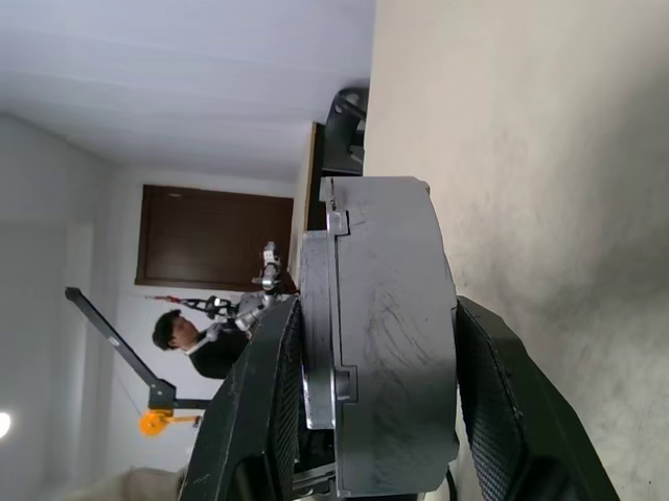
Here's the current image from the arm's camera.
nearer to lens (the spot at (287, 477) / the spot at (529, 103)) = The spot at (287, 477)
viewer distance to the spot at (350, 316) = 8.4 cm
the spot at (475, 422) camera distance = 8.0 cm
